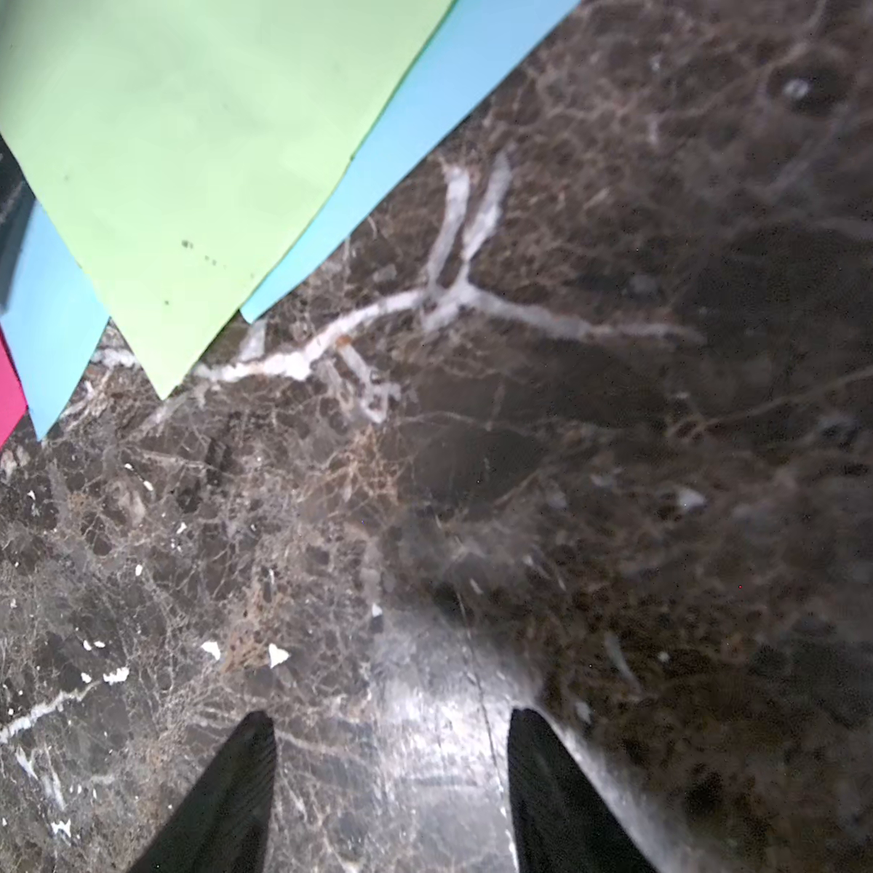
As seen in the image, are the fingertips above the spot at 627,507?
No
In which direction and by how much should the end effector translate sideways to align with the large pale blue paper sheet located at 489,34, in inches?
Right: 0.8 inches
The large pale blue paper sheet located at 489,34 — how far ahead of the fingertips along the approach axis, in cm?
5.9 centimeters
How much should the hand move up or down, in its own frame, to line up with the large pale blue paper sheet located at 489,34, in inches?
Up: 4.5 inches
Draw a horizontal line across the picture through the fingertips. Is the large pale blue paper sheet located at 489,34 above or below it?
Above
